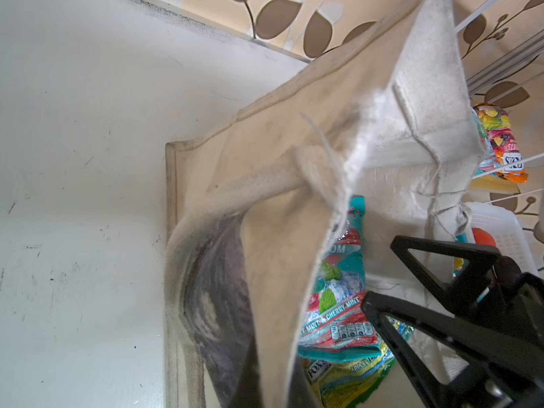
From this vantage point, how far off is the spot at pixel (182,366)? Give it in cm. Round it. 27
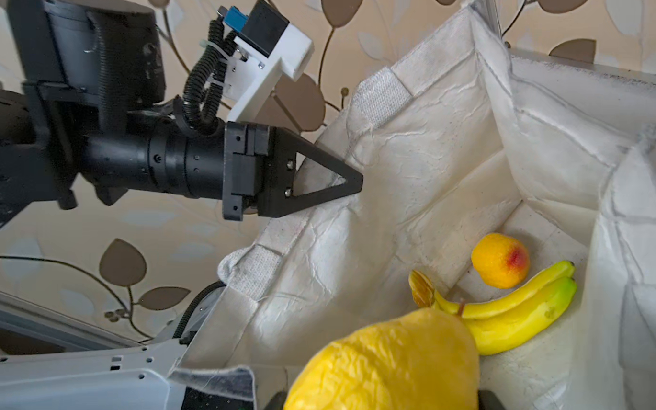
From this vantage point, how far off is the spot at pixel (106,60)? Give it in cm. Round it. 23
